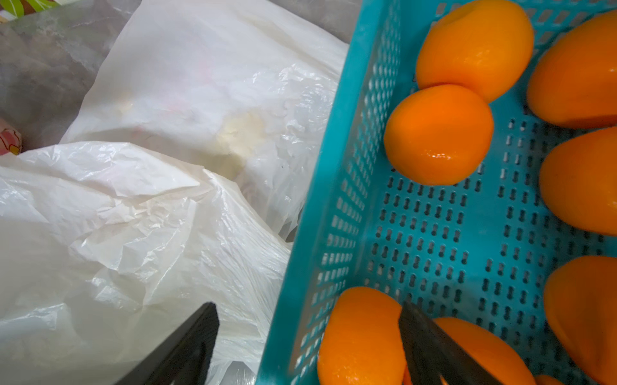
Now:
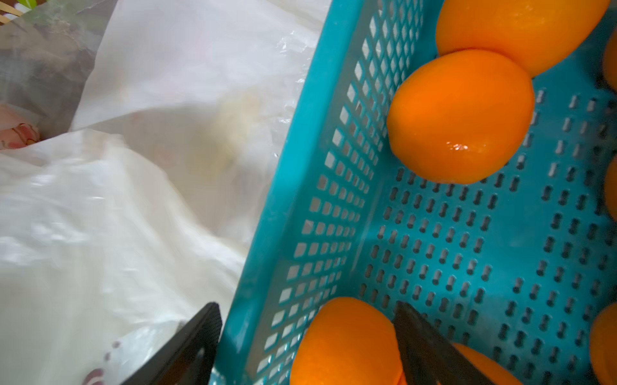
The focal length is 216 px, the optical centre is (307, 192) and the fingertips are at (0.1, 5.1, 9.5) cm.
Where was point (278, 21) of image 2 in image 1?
[280, 55]
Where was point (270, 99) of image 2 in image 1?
[272, 119]
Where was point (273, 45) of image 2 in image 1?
[276, 74]
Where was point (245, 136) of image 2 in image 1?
[250, 150]
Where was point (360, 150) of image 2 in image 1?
[364, 161]
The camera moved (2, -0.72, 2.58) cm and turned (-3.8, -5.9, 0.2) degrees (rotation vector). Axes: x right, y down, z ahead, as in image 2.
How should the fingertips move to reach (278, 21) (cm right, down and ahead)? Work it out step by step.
Same point in image 1: (280, 55)
Lens distortion: small
Corrected for the turn = (280, 55) rotated by (3.8, 5.9, -0.2) degrees = (301, 35)
Shift in x = 301 − 278 = 23 px
Pixels from centre = 301 − 307 = -6 px
Depth = (focal length × move right − pixels from centre × move ahead) ÷ shift = (216 × 2 − (-6) × 2.58) ÷ 23 = (432 − (-15.48)) ÷ 23 = 447.48 ÷ 23 = 19.5 cm
Right of the camera ≈ -2.6 cm
Down from the camera ≈ -14.3 cm
From the fingertips = (right, down, depth) − fingertips = (-2.6, -14.3, 19.5) − (0.1, 5.1, 9.5) = (-2.7, -19.4, 10.0) cm
Between the fingers? no
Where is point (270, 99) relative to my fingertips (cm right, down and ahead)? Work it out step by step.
Same point in image 1: (272, 119)
Lens distortion: small
Corrected for the turn = (272, 119) rotated by (3.8, 5.9, -0.2) degrees = (294, 104)
Shift in x = 294 − 270 = 24 px
Pixels from centre = 294 − 307 = -13 px
Depth = (focal length × move right − pixels from centre × move ahead) ÷ shift = (216 × 2 − (-13) × 2.58) ÷ 24 = (432 − (-33.54)) ÷ 24 = 465.54 ÷ 24 = 19.4 cm
Right of the camera ≈ -3.3 cm
Down from the camera ≈ -7.7 cm
From the fingertips = (right, down, depth) − fingertips = (-3.3, -7.7, 19.4) − (0.1, 5.1, 9.5) = (-3.4, -12.8, 9.9) cm
Between the fingers? no
